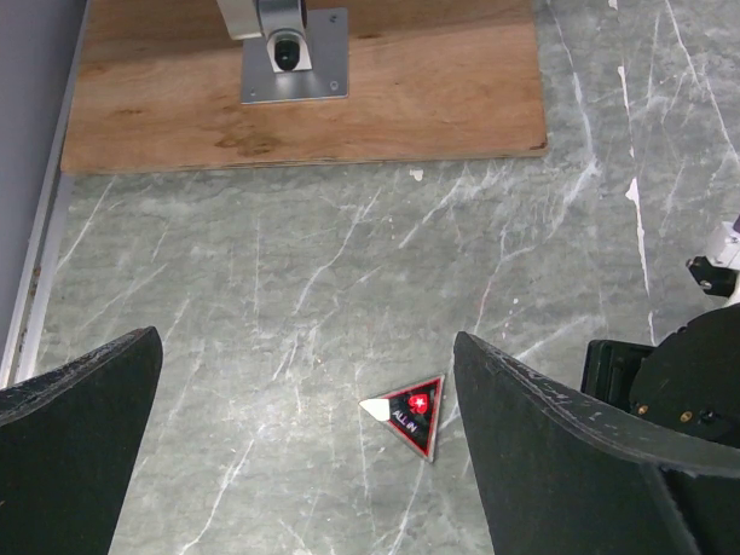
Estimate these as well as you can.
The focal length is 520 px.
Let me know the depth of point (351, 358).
approximately 418 millimeters

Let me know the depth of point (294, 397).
approximately 410 millimeters

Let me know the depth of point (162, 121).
approximately 475 millimeters

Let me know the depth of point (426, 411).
approximately 397 millimeters

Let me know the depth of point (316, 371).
approximately 416 millimeters

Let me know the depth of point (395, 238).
approximately 445 millimeters

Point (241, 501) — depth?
approximately 389 millimeters

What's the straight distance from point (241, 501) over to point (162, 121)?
approximately 342 millimeters

